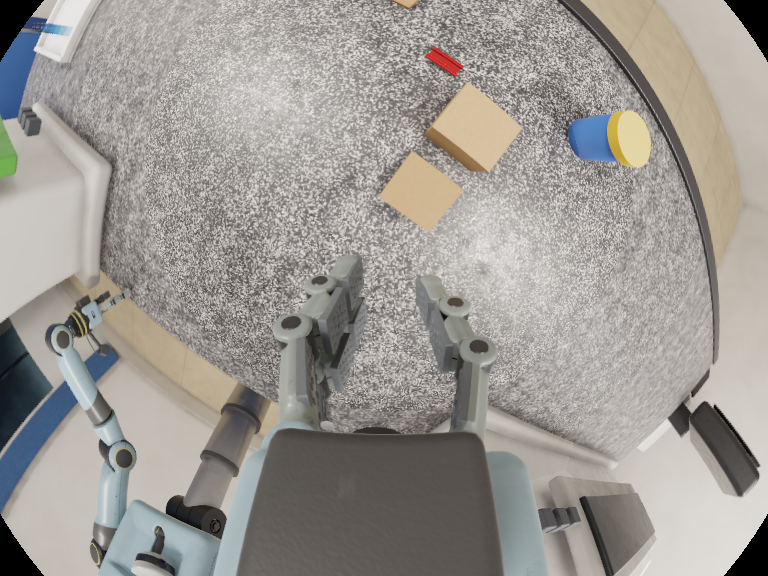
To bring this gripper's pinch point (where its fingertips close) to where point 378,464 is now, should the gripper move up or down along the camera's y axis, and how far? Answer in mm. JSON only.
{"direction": "down", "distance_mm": 17}

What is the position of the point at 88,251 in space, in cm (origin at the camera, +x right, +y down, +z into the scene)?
(-72.7, -9.0, 36.5)

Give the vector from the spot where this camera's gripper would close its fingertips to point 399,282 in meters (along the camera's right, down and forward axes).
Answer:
(0.022, -0.014, 0.297)

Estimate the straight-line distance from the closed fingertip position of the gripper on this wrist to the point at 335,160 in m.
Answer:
0.302

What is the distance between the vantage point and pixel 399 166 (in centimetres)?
36.7

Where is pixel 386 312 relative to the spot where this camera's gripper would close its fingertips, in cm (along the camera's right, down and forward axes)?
(0.1, 3.8, 32.1)

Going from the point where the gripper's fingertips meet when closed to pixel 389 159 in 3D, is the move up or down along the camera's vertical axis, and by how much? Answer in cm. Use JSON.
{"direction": "up", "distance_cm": 19.3}

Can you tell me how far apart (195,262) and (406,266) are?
404 millimetres

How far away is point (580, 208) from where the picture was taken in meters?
0.376

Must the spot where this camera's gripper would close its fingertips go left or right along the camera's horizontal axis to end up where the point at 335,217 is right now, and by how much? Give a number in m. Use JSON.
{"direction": "left", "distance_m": 0.078}

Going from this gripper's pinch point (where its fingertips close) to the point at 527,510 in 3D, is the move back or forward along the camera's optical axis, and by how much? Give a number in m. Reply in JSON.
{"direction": "back", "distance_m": 0.111}

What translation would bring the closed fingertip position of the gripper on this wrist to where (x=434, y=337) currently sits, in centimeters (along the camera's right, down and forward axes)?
(1.9, 1.7, -3.0)

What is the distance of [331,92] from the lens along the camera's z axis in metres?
0.319

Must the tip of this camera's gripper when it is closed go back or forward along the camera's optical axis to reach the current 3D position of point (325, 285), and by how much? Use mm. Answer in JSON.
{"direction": "back", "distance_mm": 31}

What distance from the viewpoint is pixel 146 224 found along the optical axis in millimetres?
398

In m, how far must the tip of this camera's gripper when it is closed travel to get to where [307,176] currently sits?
0.311

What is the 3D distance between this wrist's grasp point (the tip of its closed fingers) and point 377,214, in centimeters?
27.8

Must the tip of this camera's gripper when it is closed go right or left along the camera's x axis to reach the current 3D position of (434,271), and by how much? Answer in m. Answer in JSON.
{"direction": "right", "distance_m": 0.079}

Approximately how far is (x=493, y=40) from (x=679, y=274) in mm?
747

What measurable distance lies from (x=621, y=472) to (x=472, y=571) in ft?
9.877
